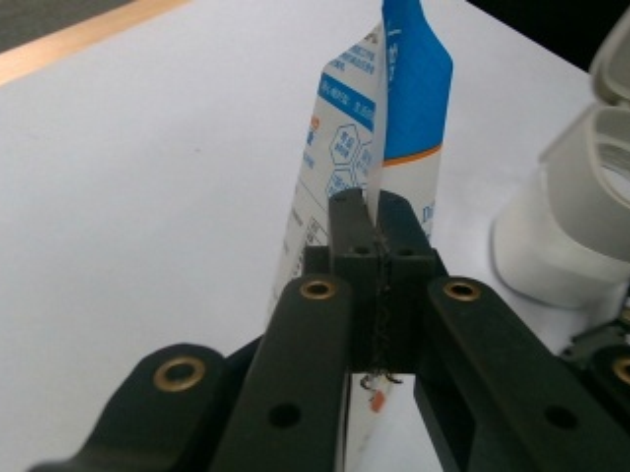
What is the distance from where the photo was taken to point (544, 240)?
0.239 metres

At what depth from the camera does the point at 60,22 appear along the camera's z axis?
1.321 meters

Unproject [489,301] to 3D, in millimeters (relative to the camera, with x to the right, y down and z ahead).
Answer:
(31, 12, 74)

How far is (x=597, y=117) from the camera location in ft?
0.738

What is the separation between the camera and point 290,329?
6.8cm

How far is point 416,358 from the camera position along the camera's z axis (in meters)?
0.088

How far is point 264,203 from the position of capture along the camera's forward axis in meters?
0.283

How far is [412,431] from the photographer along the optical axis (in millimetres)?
224

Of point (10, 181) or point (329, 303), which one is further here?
point (10, 181)

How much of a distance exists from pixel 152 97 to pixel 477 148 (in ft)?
0.833

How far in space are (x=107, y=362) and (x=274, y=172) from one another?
154 millimetres

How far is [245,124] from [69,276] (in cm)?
15.3

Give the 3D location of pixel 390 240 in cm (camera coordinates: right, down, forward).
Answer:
(1.6, 0.1, 9.2)

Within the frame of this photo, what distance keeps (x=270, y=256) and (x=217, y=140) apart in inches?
3.90

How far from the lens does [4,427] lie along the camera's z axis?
7.83 inches

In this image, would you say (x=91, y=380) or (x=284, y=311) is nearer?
(x=284, y=311)

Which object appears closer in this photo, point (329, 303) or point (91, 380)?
point (329, 303)

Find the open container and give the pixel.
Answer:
(621, 191)
